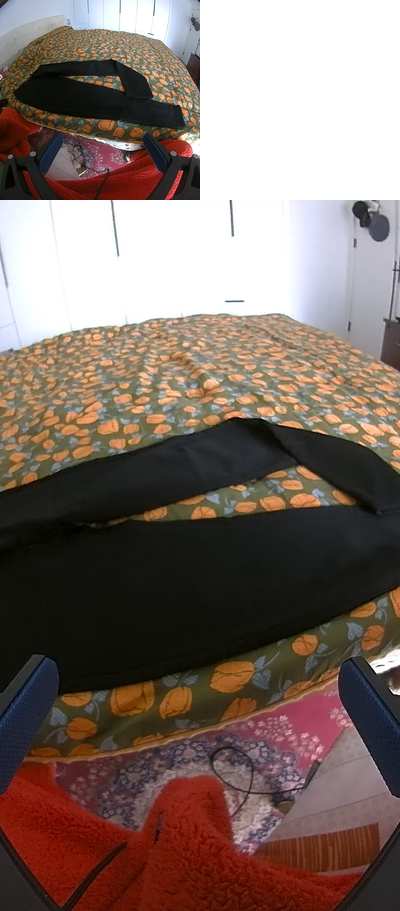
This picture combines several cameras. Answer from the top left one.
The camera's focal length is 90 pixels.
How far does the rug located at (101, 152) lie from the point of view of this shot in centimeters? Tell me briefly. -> Maybe 65.0 cm.
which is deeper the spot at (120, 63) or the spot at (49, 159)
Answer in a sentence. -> The spot at (120, 63) is farther.
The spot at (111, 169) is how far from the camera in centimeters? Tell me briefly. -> Depth: 55.5 cm.
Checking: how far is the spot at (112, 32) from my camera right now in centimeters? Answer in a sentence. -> It's about 131.9 cm away.
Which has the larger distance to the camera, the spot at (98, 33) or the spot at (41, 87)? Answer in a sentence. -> That would be the spot at (98, 33).
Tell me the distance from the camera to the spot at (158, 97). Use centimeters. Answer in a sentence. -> It's about 37.6 cm away.
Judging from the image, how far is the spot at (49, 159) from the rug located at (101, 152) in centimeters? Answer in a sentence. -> My estimate is 68.1 cm.
